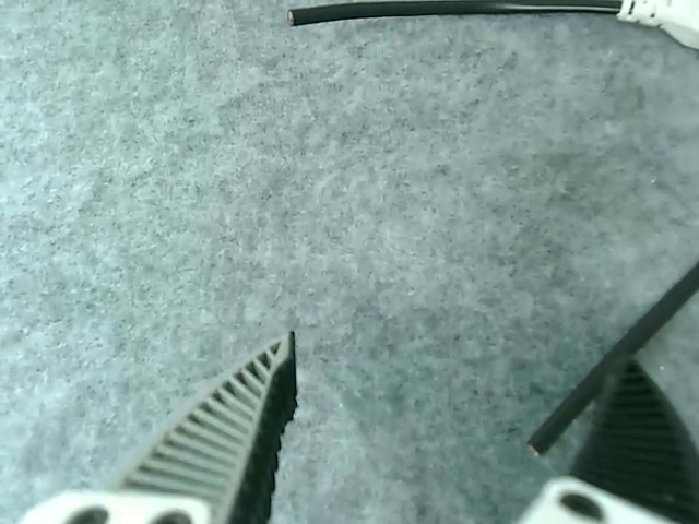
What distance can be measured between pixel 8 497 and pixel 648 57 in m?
0.271

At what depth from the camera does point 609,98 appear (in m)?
0.175

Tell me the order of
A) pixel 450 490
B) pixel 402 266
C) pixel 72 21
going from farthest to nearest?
pixel 72 21 → pixel 402 266 → pixel 450 490

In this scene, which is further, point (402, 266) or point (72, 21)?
point (72, 21)

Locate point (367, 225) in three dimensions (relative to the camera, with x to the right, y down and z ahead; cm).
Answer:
(0.7, -1.3, 17.5)

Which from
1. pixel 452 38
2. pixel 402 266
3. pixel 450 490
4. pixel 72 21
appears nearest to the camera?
pixel 450 490

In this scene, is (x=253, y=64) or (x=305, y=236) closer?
(x=305, y=236)

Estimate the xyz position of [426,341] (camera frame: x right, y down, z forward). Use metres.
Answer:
(0.026, 0.026, 0.161)

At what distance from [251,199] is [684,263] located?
0.481ft

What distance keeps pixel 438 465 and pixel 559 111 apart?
12.8cm

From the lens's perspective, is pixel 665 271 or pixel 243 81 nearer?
pixel 665 271

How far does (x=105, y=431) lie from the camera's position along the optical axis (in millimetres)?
168

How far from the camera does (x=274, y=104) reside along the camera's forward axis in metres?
0.194

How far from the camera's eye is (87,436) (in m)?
0.169

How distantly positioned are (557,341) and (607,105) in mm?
86

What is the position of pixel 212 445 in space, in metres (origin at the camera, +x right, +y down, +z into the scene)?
(-0.023, 0.032, 0.085)

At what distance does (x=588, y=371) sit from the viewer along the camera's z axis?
0.151m

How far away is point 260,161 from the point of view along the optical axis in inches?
7.39

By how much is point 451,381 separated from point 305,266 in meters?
0.062

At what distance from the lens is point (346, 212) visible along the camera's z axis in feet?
0.581

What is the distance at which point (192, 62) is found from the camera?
0.676 ft

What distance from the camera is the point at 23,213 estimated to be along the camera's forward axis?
0.647ft

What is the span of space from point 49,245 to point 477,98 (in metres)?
0.172
